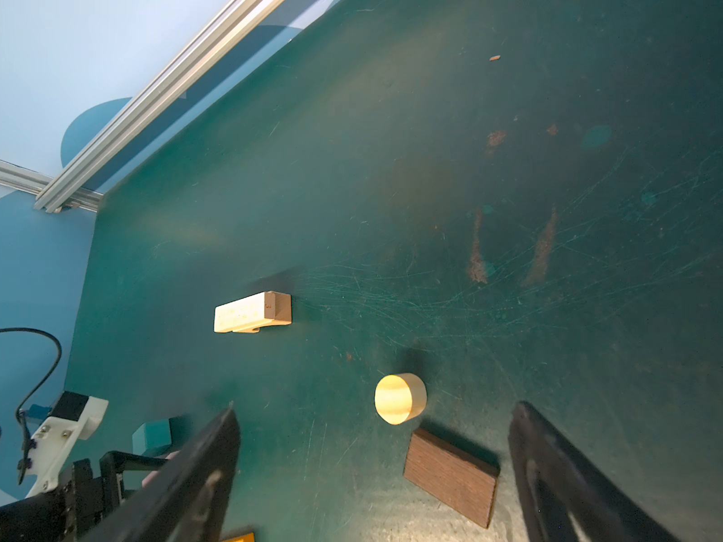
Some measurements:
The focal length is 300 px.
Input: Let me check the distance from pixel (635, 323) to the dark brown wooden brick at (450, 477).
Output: I get 149 mm.
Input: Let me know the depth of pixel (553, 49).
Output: Around 238 mm.
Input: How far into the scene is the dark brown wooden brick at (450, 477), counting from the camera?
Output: That's 213 mm.
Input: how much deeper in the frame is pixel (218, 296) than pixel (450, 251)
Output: By about 155 mm.
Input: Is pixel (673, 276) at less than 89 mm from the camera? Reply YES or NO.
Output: NO
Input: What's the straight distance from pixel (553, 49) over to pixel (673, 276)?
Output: Roughly 187 mm in a straight line.
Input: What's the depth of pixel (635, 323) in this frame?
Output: Roughly 186 mm.
